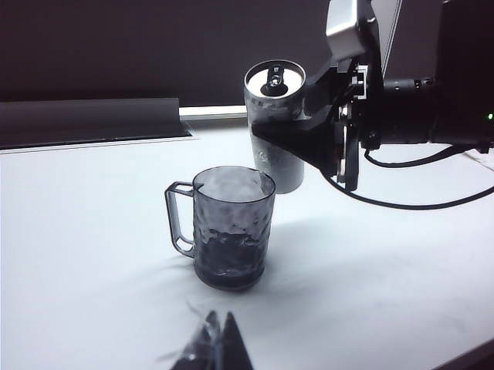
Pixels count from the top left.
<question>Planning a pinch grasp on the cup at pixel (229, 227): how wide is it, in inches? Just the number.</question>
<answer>4.0</answer>
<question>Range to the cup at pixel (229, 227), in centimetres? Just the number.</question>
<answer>30.0</answer>
